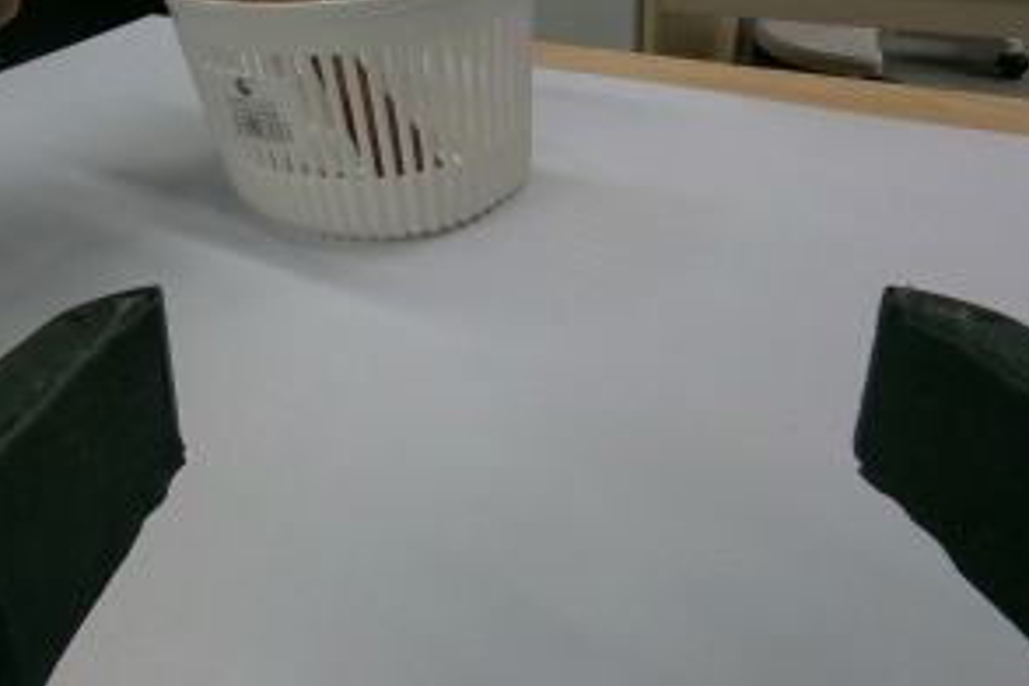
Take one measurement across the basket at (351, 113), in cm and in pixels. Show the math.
True span: about 13.9 cm
Opposite edges: (180, 45), (530, 45)
Apparent span = 530 - 180 = 350 px
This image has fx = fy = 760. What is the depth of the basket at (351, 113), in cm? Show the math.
Distance from the camera = focal length * true span / apparent span = 760 * 13.9 / 350 = 30.2 cm
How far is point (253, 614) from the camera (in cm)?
18.5
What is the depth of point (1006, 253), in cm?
26.9
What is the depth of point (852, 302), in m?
0.257
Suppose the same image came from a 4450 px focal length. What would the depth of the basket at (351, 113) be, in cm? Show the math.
Distance from the camera = focal length * true span / apparent span = 4450 * 13.9 / 350 = 176.7 cm
